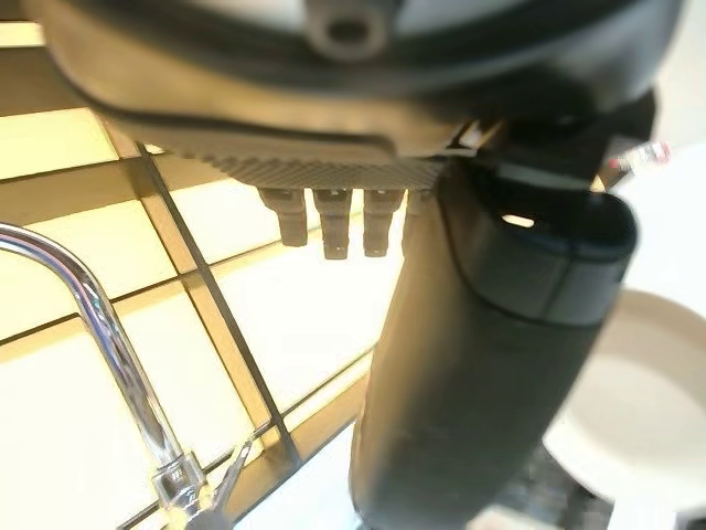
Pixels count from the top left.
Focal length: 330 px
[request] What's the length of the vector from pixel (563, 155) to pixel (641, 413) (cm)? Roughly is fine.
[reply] 37 centimetres.
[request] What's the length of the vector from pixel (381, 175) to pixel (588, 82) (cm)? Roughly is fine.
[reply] 4 centimetres.
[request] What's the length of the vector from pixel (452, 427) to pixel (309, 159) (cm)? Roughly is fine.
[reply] 6 centimetres.
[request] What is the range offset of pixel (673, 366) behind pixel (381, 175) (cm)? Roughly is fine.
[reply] 22 centimetres.
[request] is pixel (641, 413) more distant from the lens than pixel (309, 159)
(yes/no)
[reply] Yes.
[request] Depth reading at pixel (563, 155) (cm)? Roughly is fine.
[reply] 5 centimetres.
